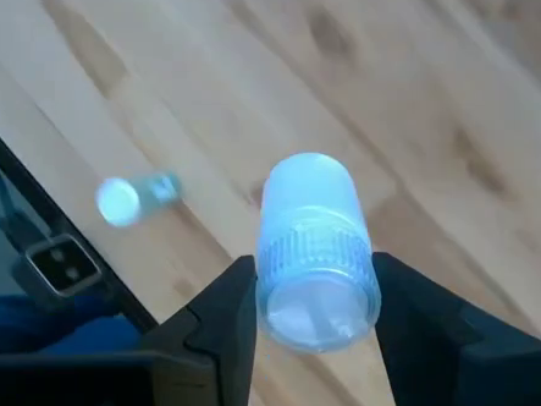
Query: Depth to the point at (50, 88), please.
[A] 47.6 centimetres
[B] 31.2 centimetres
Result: [B]
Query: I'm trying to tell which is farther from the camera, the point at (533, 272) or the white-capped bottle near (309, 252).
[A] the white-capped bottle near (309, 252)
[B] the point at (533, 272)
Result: [B]
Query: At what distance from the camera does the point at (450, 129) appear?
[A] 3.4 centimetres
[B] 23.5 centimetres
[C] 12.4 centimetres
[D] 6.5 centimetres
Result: [B]
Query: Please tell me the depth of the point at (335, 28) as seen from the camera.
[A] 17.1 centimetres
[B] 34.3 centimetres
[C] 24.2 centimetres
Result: [C]
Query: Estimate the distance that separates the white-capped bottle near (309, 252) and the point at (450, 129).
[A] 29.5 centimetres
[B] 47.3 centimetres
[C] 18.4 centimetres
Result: [C]
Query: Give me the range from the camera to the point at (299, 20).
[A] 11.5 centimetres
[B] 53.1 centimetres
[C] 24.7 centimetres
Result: [C]
